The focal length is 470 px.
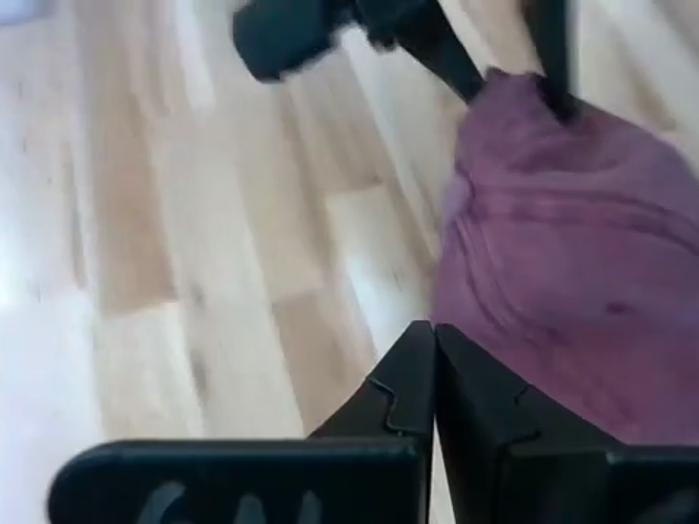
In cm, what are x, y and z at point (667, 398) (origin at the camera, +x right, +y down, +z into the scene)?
(14.2, 6.1, 19.5)

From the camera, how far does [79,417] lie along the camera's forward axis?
234mm

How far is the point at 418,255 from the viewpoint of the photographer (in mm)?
256

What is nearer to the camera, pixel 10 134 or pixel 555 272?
pixel 555 272

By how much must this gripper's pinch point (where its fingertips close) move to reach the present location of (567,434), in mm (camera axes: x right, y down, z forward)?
(6, 2, -51)

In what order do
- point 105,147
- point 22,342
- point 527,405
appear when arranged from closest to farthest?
1. point 527,405
2. point 22,342
3. point 105,147

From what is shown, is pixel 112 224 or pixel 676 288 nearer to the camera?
pixel 676 288

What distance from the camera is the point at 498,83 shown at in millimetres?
202

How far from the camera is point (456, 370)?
7.9cm

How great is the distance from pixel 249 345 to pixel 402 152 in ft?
0.463

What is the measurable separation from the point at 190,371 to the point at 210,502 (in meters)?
0.216

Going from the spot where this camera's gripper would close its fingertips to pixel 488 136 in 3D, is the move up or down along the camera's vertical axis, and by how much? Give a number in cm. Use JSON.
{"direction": "up", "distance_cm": 7.6}

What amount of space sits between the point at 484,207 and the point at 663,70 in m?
0.207

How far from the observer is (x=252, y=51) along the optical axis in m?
0.188

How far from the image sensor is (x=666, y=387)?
0.642 ft

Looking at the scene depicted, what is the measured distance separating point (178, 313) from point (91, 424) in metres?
0.063

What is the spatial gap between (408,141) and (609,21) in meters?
0.180

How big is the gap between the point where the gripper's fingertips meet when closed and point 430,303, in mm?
138

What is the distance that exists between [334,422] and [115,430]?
206 millimetres

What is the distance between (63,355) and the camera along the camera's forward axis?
0.808 feet

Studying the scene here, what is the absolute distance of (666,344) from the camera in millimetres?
196

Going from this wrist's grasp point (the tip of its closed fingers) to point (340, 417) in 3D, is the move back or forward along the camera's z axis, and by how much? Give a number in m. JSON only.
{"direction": "back", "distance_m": 0.043}

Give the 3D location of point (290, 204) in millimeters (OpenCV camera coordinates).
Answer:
(-32, -32, 272)

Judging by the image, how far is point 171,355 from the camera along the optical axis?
0.796 ft

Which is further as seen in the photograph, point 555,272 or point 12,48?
point 12,48

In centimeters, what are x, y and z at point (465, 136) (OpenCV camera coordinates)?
(5.2, -5.7, 20.8)

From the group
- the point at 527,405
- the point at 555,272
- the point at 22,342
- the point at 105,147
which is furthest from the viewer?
the point at 105,147
